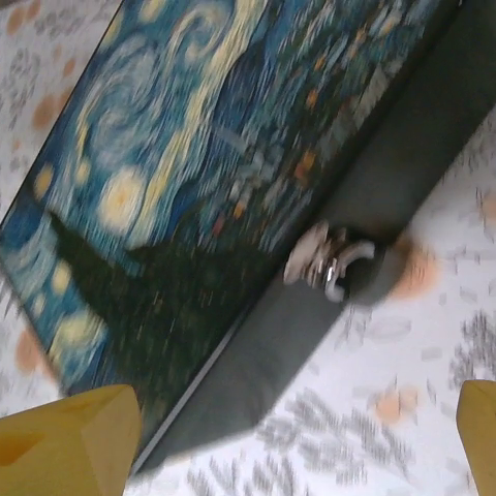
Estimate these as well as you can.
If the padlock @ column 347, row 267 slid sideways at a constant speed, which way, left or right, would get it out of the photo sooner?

right

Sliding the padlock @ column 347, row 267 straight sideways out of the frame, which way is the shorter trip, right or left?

right

